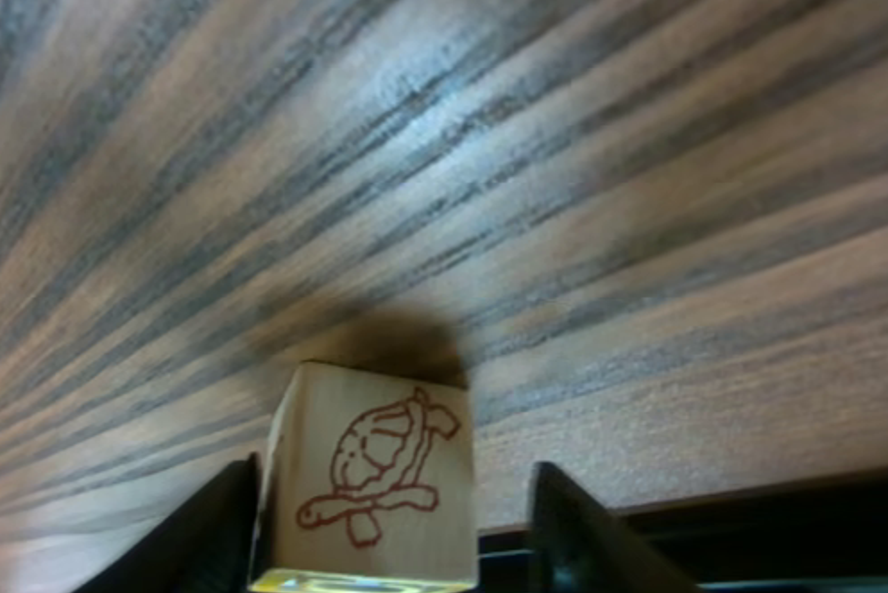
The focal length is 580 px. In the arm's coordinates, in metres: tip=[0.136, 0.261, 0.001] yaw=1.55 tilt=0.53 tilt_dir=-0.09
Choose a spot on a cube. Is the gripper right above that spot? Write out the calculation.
Cube: pixel (369, 534)
Going straight down, the gripper lands at: (396, 406)
Offset right in the picture ≈ -0.002 m
Offset up in the picture ≈ 0.015 m (measured in the arm's xy plane; from this camera angle, the point appears below the landing spot)
Picture right, in the arm's axes = (cos(yaw), sin(yaw)) = (cos(1.55), sin(1.55)) = (0.021, 1.000)
Picture up, in the arm's axes = (-sin(yaw), cos(yaw)) = (-1.000, 0.021)
Move = offset right * picture right + offset up * picture up = -0.002 * (0.021, 1.000) + 0.015 * (-1.000, 0.021) = (-0.015, -0.002) m
Target = tip + move = (0.136, 0.261) + (-0.015, -0.002) = (0.121, 0.259) m
Distance to move = sqrt((-0.015)^2 + (-0.002)^2) = 0.015 m
Lined up (within 0.02 m)? 0.015 < 0.02, so yes
